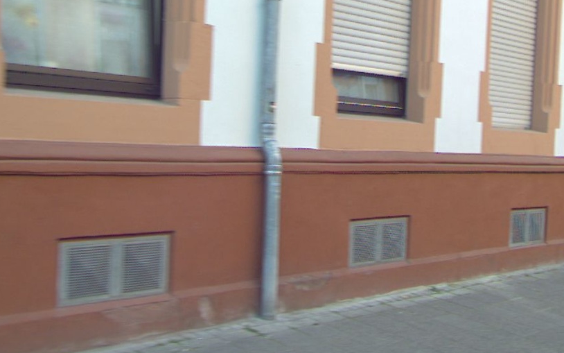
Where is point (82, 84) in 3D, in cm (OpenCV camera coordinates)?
(-129, -57, 426)

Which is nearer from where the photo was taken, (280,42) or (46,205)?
(46,205)

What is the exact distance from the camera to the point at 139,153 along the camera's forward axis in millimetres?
4266

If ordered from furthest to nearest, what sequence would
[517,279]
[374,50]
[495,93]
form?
[495,93] → [517,279] → [374,50]

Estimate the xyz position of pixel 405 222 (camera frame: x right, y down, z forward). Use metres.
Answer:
(1.11, 0.40, 6.35)

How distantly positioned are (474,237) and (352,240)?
6.12ft

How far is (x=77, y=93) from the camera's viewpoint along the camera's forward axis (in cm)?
423

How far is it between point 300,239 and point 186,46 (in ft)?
5.69

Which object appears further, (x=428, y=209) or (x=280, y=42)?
(x=428, y=209)

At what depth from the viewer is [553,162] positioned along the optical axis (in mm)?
8230

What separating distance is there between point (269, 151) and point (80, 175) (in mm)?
1502

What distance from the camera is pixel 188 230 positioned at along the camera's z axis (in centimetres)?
460

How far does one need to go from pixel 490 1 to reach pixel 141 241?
501cm

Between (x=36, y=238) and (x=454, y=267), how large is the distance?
437 cm

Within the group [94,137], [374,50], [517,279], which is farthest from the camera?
[517,279]

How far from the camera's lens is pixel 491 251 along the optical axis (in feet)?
24.2

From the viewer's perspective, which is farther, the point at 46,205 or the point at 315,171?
the point at 315,171

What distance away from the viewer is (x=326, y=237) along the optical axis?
5.57 metres

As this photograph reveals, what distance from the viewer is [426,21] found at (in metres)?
6.42

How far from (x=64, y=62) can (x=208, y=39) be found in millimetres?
988

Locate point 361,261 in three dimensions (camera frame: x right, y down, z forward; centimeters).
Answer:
(66, 69, 591)

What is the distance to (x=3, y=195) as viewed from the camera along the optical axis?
12.0ft

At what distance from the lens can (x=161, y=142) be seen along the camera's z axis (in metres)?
4.48
